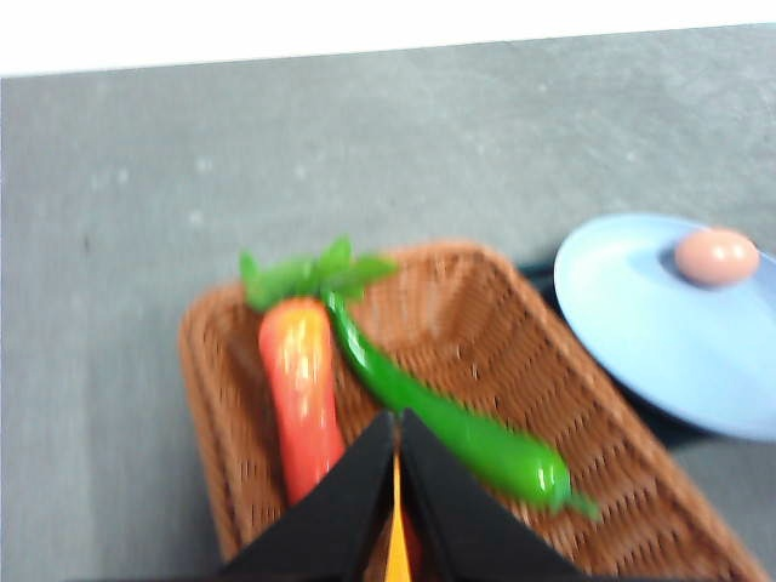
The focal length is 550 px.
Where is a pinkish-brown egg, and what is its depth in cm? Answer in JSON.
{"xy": [715, 255], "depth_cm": 40.6}
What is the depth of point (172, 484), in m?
0.292
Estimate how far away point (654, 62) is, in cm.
76.2
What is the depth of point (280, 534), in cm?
7.6
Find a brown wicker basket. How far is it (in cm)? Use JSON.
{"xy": [456, 315], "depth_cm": 36.2}
